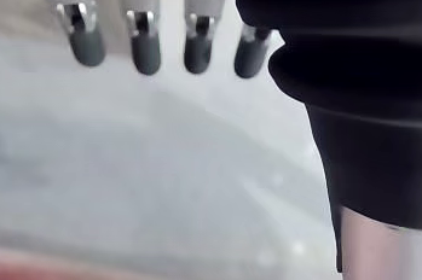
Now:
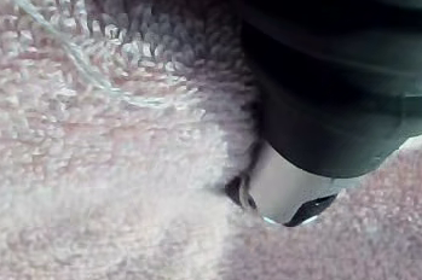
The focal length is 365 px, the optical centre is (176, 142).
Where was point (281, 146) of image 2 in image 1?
on the gripper
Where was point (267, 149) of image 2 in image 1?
on the gripper
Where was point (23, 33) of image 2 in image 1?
out of view
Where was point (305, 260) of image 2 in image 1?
out of view
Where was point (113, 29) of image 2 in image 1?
out of view
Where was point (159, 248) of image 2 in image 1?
out of view
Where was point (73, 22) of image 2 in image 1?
out of view
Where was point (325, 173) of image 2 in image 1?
on the gripper
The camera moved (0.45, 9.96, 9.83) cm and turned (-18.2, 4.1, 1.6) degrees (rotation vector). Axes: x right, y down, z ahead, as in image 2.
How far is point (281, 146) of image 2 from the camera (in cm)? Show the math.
Match in image 1: it moves with the camera, so can't triangulate
Estimated depth ~ 6.9 cm
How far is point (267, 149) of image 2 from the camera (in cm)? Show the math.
Match in image 1: it moves with the camera, so can't triangulate
Estimated depth ~ 7.3 cm
